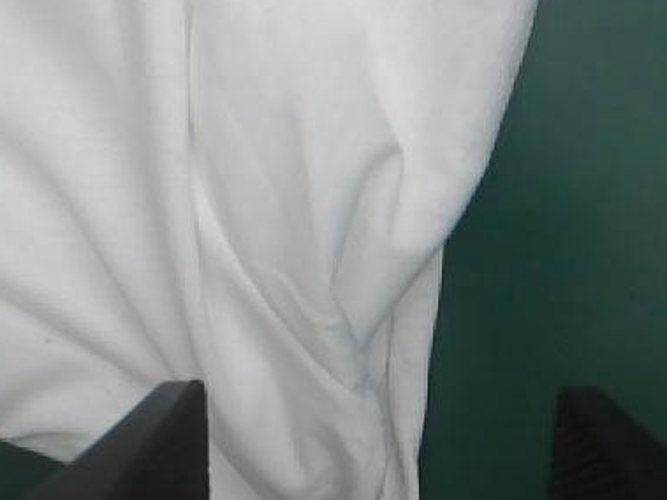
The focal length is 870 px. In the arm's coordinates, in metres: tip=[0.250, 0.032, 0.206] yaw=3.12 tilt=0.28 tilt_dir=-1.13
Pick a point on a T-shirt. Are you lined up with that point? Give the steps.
T-shirt: at (317, 365)
Going straight down, the gripper lands at: (429, 285)
Error right in the picture ~ -0.025 m
Error up in the picture ~ -0.015 m
Picture right, in the arm's axes = (cos(yaw), sin(yaw)) = (cos(3.12), sin(3.12)) = (-1.000, 0.022)
Picture up, in the arm's axes = (-sin(yaw), cos(yaw)) = (-0.022, -1.000)
Move = error right * picture right + error up * picture up = -0.025 * (-1.000, 0.022) + (-0.015) * (-0.022, -1.000) = (0.025, 0.014) m
Goal = tip + move = (0.250, 0.032) + (0.025, 0.014) = (0.275, 0.046) m
Length of the move = sqrt(0.025**2 + 0.014**2) = 0.029 m
Lined up (within 0.02 m)? 0.029 >= 0.02, so no
